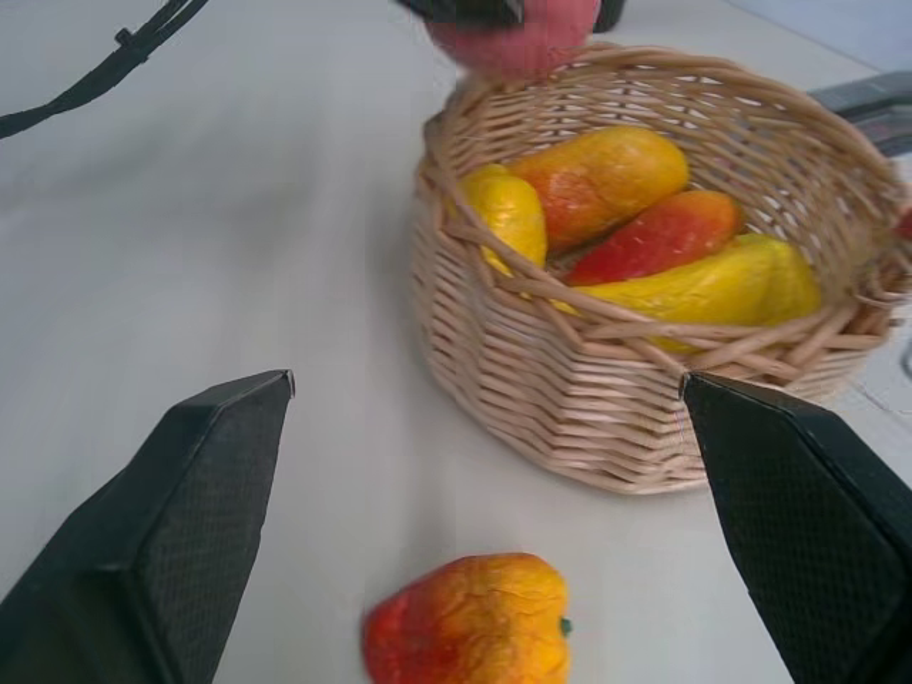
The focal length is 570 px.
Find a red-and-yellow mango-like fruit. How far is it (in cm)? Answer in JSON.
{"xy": [470, 622], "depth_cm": 16.9}
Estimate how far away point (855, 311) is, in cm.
18.7
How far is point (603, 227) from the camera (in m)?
0.316
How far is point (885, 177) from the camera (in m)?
0.228
